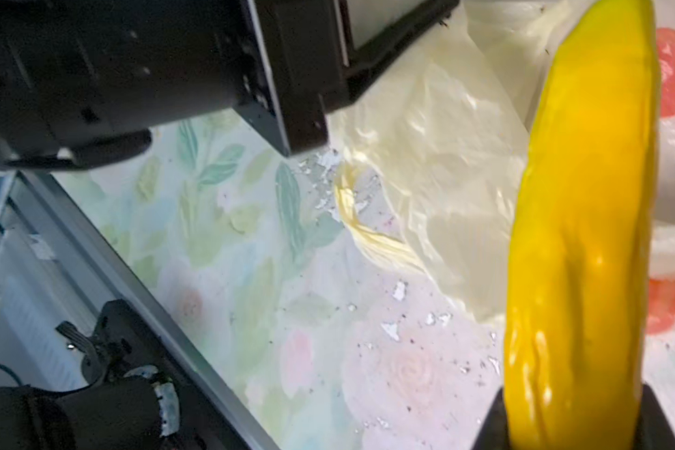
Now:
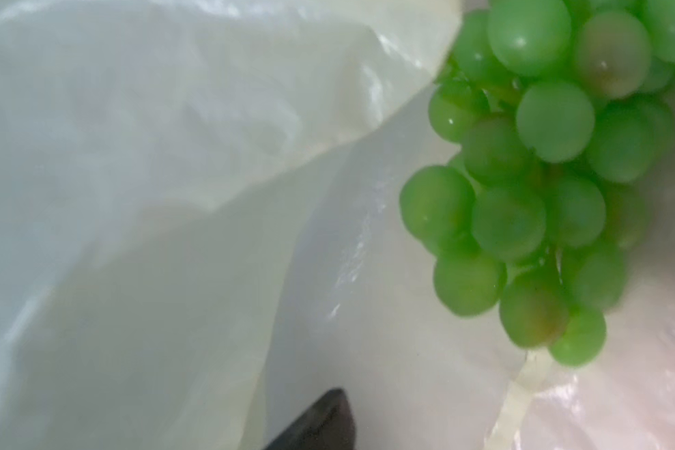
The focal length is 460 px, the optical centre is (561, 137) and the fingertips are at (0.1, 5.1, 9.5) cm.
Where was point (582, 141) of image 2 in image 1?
out of view
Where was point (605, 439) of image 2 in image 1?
[659, 6]
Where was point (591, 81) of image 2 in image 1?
out of view
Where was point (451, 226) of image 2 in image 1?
out of view
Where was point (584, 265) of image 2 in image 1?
out of view
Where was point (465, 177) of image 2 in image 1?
out of view
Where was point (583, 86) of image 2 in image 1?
out of view
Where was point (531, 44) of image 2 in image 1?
out of view
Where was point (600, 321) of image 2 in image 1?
out of view
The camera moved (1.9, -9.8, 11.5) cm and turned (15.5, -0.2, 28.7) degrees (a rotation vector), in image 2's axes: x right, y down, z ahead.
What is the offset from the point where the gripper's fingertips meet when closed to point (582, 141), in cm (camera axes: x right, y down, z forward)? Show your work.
In image 1: out of view, so can't triangulate
Estimated depth ≈ 10.6 cm
Right of the camera = (x - centre x) * depth / focal length = (582 - 561) * 10.6 / 460 = 0.5 cm
Down from the camera = (y - centre y) * depth / focal length = (141 - 137) * 10.6 / 460 = 0.1 cm
From the fingertips = (right, down, depth) - fingertips = (0.5, 0.1, 10.6) - (0.1, 5.1, 9.5) = (0.4, -5.0, 1.1) cm
Between the fingers? no
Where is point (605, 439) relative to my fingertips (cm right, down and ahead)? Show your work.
In image 1: (659, 6)
Lens distortion: small, but non-square pixels can throw off triangulation
Estimated depth ≈ 14.4 cm
Right of the camera ≈ 1.4 cm
Down from the camera ≈ 8.8 cm
From the fingertips = (right, down, depth) - fingertips = (1.4, 8.8, 14.4) - (0.1, 5.1, 9.5) = (1.3, 3.7, 4.9) cm
Between the fingers? no
